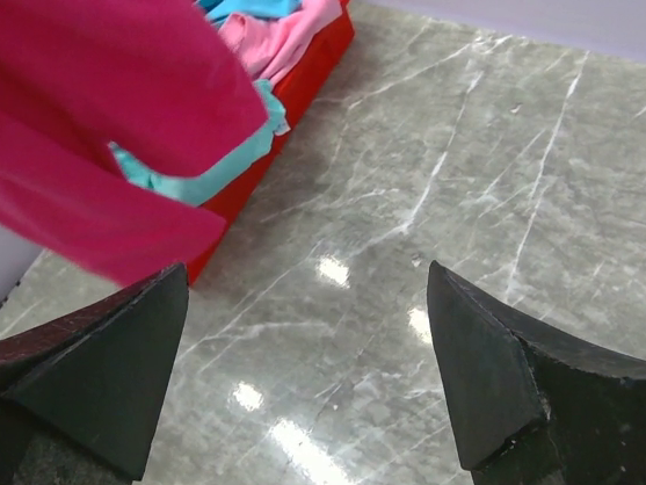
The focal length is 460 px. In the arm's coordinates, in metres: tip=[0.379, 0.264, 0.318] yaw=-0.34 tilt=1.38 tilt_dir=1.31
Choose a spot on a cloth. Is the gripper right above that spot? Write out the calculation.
Cloth: pixel (269, 46)
Spot straight below the gripper: (451, 389)
Offset right in the picture ≈ -0.137 m
Offset up in the picture ≈ 0.360 m
Picture right, in the arm's axes = (cos(yaw), sin(yaw)) = (cos(-0.34), sin(-0.34)) = (0.943, -0.333)
Picture up, in the arm's axes = (-sin(yaw), cos(yaw)) = (0.333, 0.943)
Move = offset right × picture right + offset up × picture up = -0.137 × (0.943, -0.333) + 0.360 × (0.333, 0.943) = (-0.009, 0.385) m
Target = tip + move = (0.379, 0.264) + (-0.009, 0.385) = (0.370, 0.649) m
Length of the move = √((-0.009)² + 0.385²) = 0.385 m
Lined up (within 0.02 m)? 0.385 ≥ 0.02, so no
